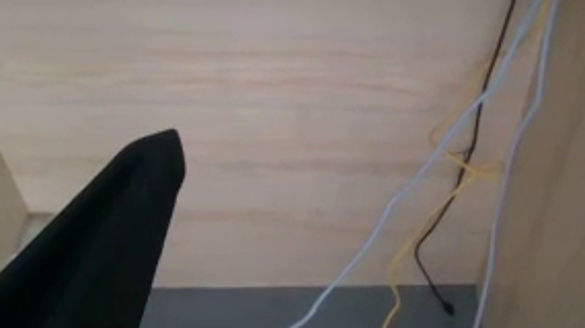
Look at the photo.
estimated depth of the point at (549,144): 801 millimetres.
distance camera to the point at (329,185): 1049 millimetres.
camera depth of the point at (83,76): 929 millimetres.
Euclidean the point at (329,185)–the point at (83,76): 369 millimetres.
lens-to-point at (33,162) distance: 1043 millimetres.
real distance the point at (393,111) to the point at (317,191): 191 millimetres.
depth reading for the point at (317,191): 1058 millimetres.
